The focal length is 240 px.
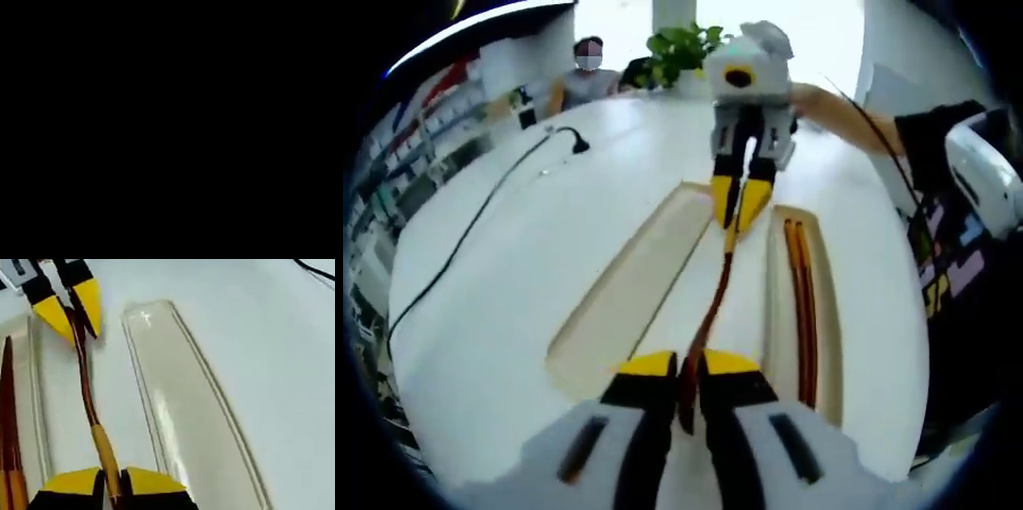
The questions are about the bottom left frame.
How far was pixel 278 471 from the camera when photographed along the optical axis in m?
0.131

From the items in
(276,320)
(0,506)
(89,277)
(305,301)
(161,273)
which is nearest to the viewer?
(0,506)

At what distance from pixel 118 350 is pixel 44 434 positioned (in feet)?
0.317

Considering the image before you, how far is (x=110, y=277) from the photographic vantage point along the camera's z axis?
0.308 m

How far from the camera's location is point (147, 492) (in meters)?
0.086

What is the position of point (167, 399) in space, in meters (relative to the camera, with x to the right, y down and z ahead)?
(0.000, 0.010, 0.170)

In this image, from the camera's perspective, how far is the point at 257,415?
15.7 cm

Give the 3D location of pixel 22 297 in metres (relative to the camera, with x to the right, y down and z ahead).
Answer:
(-0.221, -0.133, 0.303)

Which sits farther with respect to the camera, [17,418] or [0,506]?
[17,418]

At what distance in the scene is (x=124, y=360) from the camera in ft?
0.651

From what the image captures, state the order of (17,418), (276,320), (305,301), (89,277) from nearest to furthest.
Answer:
(17,418) → (89,277) → (276,320) → (305,301)

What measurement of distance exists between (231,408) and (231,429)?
15 mm

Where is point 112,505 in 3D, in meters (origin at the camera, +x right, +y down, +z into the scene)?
(-0.027, 0.068, 0.119)

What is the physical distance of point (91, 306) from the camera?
0.184 meters

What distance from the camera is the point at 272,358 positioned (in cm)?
18.9

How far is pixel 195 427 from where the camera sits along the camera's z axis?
15.4cm

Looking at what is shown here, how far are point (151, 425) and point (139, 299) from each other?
163 mm

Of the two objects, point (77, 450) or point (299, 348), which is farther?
point (299, 348)

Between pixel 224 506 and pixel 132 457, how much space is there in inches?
2.52

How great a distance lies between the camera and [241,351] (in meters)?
0.196

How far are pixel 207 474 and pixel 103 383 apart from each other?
104 millimetres

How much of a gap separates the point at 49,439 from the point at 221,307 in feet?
0.669
